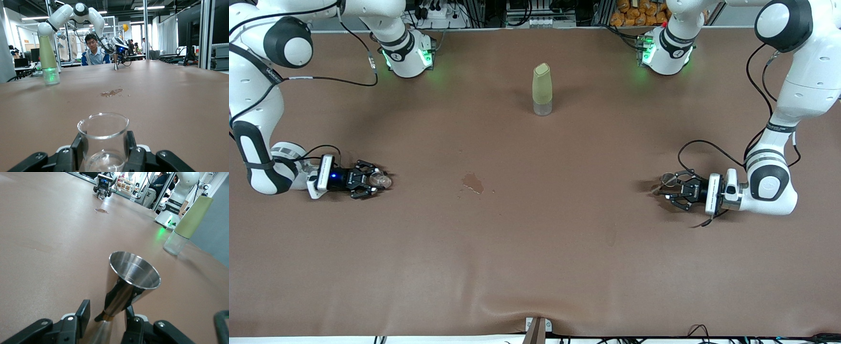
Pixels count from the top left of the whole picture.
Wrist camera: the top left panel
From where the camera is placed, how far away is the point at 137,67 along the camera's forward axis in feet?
3.666

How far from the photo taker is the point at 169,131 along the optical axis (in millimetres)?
216

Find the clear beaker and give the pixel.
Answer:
[103,138]

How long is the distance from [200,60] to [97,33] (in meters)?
0.787

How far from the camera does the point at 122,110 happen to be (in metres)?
0.314

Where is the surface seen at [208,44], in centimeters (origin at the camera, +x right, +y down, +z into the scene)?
(43.0, -19.5, 63.1)

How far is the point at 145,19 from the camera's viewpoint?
5.554 ft

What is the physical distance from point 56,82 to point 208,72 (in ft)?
2.352

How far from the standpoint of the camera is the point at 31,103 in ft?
1.373

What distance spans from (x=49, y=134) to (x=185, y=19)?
1415 millimetres

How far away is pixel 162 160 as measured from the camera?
0.100 metres

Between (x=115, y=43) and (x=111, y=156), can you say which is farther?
(x=115, y=43)

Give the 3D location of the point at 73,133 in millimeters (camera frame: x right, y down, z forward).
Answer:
(-72, 80, 235)

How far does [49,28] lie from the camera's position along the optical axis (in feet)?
3.351

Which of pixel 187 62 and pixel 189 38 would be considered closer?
pixel 187 62

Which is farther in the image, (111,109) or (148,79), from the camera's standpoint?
(148,79)

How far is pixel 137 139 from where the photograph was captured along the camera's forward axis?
20.3 centimetres

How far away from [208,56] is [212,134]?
57.9cm
